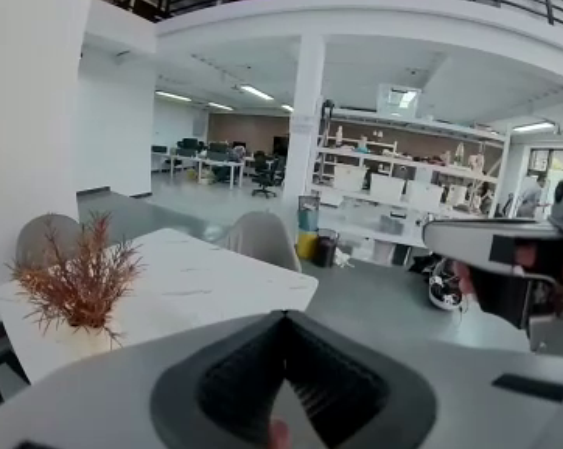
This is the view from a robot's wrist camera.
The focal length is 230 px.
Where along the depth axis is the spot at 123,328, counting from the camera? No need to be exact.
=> about 0.5 m
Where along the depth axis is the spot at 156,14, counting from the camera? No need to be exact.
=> about 2.6 m
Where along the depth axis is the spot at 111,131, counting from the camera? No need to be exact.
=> about 3.5 m
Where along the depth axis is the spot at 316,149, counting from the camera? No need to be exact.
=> about 2.4 m
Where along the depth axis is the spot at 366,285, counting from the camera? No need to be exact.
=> about 2.2 m
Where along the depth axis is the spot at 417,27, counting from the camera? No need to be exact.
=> about 1.6 m
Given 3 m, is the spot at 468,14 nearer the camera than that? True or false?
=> true
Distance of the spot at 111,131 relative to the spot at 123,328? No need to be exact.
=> about 4.5 m
